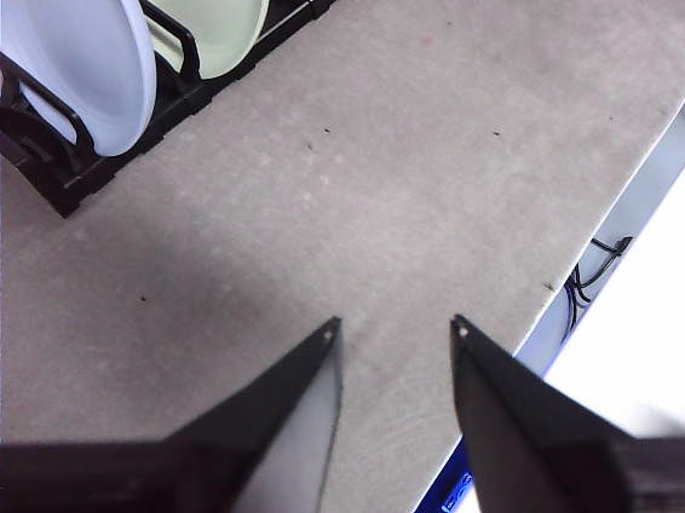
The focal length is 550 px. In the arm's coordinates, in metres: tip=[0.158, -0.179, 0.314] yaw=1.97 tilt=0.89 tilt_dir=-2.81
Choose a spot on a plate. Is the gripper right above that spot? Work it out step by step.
Plate: at (74, 22)
Spot straight below the gripper: (363, 485)
Offset right in the image ≈ -0.236 m
Offset up in the image ≈ 0.316 m
Image right, in the arm's axes = (cos(yaw), sin(yaw)) = (cos(1.97), sin(1.97)) = (-0.389, 0.921)
Image up, in the arm's axes = (-sin(yaw), cos(yaw)) = (-0.921, -0.389)
Move = offset right × image right + offset up × image up = -0.236 × (-0.389, 0.921) + 0.316 × (-0.921, -0.389) = (-0.199, -0.340) m
Target = tip + move = (0.158, -0.179) + (-0.199, -0.340) = (-0.041, -0.519) m
Distance to move = √((-0.199)² + (-0.340)²) = 0.394 m
Lined up (within 0.02 m)? 0.394 ≥ 0.02, so no
